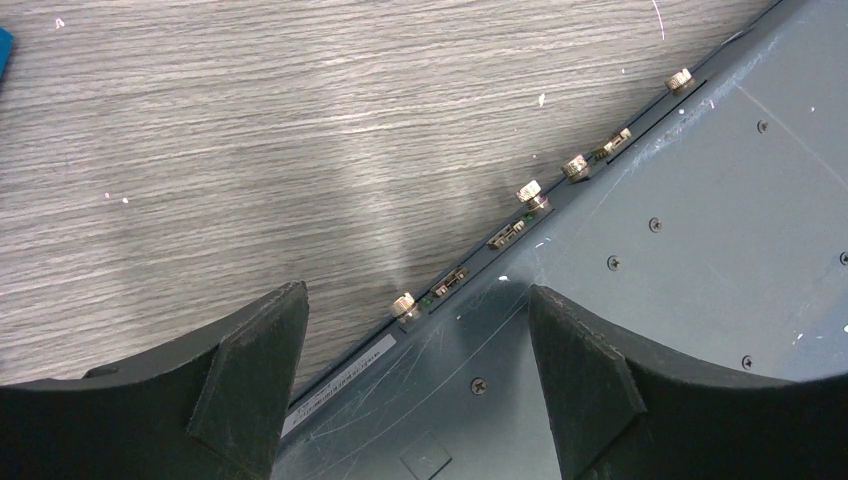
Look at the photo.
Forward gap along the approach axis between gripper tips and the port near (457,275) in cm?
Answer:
1.5 centimeters
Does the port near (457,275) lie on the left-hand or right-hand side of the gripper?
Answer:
right
